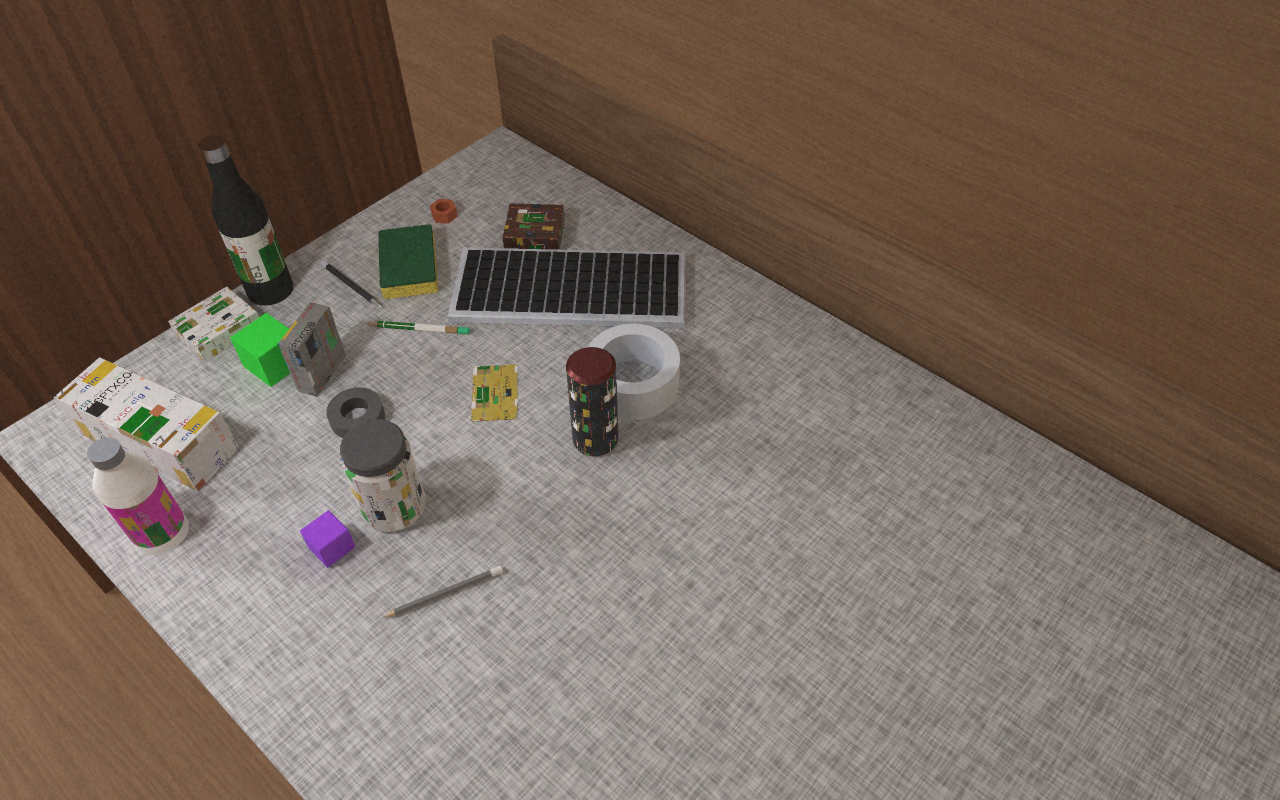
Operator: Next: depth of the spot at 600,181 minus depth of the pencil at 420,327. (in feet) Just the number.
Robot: 0.7
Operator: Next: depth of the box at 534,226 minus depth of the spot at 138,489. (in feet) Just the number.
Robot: 1.2
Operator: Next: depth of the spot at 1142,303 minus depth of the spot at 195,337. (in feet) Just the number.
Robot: 3.4
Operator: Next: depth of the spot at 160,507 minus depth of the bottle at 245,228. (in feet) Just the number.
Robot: -0.6
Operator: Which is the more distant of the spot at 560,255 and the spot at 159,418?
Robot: spot at 560,255
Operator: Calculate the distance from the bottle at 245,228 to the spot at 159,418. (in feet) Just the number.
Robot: 0.8
